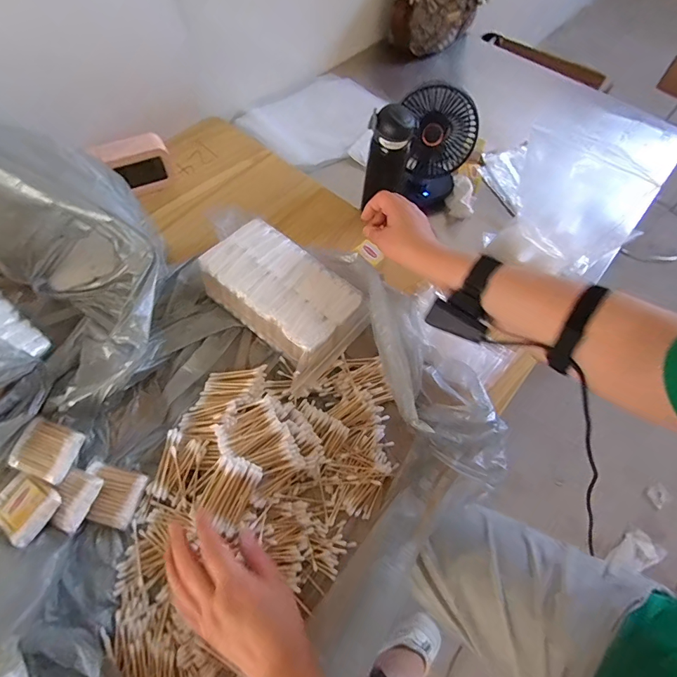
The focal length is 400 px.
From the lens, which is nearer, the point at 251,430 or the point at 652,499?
the point at 251,430

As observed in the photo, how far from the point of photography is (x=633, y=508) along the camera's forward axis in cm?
102.9

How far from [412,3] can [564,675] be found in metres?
1.35

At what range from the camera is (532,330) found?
0.43m

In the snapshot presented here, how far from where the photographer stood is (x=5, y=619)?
0.34 metres

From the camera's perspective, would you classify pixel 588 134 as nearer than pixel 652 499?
No

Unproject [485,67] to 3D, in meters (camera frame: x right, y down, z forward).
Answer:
(0.447, -0.822, 1.219)

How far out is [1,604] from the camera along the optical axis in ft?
1.18

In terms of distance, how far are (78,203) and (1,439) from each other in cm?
28.3

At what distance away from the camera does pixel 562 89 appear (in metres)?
1.16

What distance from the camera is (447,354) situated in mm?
559

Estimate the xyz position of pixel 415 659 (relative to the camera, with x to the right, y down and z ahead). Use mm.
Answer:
(137, 573, 718)

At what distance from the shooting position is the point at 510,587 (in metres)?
0.48

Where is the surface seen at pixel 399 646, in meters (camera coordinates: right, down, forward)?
(0.111, 0.554, 0.722)

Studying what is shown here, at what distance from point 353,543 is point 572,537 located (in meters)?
0.69

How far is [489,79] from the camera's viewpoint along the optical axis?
4.010ft

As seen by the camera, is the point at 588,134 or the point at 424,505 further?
the point at 588,134

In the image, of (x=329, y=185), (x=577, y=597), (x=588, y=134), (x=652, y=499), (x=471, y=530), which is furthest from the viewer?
(x=588, y=134)

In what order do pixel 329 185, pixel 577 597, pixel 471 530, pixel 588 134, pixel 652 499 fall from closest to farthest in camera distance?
pixel 577 597, pixel 471 530, pixel 329 185, pixel 652 499, pixel 588 134

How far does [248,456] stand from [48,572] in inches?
8.38

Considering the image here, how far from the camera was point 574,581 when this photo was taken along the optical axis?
459 mm

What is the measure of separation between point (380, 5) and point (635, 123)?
0.77m

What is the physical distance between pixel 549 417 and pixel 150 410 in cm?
96.2
